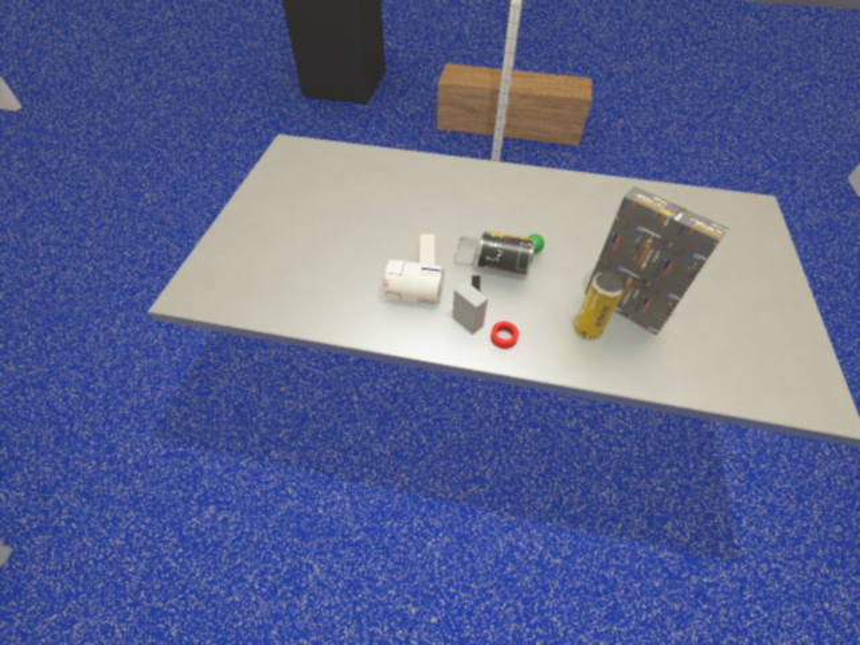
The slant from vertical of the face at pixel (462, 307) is 1 deg.
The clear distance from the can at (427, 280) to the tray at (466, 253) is 7 centimeters.
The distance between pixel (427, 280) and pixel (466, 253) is 18 centimeters.
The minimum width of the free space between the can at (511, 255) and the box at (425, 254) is 8 centimeters.
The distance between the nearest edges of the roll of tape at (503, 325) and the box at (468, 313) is 2 centimeters.
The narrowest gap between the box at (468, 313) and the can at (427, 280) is 3 centimeters.
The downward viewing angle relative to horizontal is 53 deg.
